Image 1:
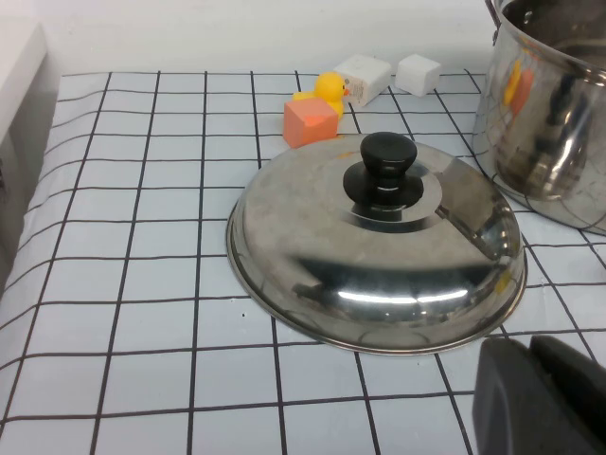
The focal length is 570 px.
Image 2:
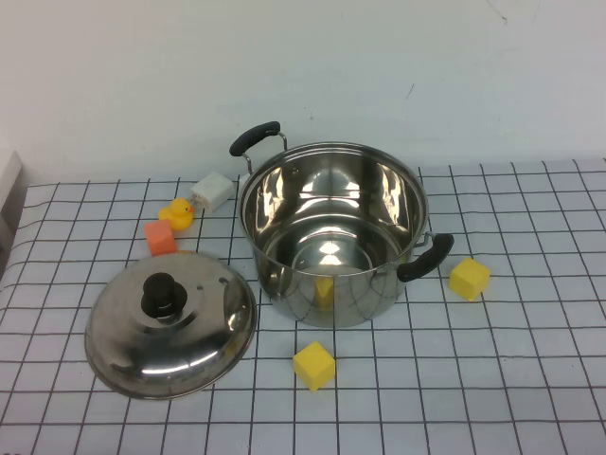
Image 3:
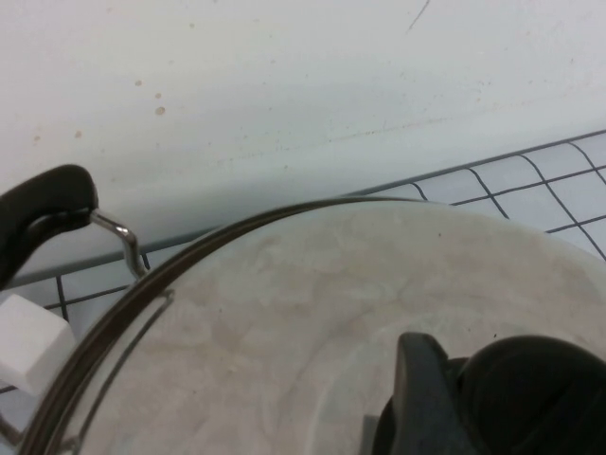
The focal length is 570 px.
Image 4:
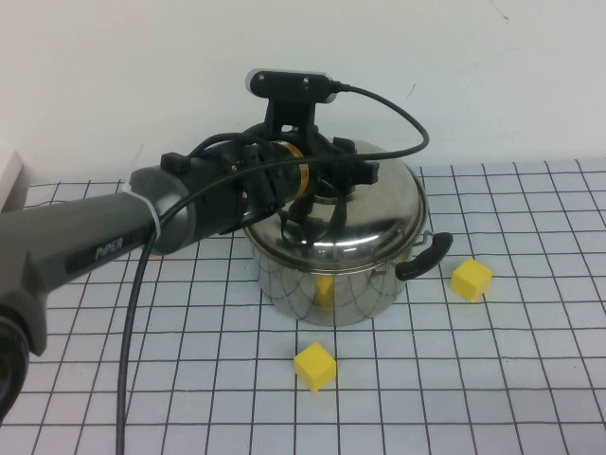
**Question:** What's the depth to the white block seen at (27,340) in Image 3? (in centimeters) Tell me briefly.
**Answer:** Looks like 28.5 centimetres.

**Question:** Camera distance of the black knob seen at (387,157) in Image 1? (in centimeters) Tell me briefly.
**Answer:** Around 35.1 centimetres.

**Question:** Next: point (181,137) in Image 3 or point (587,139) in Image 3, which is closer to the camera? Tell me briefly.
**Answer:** I'd say point (181,137) in Image 3.

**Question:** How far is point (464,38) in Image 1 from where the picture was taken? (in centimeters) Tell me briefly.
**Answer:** The depth is 66.6 centimetres.

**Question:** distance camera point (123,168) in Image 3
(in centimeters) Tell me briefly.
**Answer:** Point (123,168) in Image 3 sits about 33.4 centimetres away.

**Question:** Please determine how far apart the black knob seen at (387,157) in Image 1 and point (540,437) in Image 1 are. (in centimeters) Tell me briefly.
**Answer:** ~28.6 centimetres

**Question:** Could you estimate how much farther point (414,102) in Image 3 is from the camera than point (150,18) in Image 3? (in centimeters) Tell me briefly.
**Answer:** Estimated 13.1 centimetres.

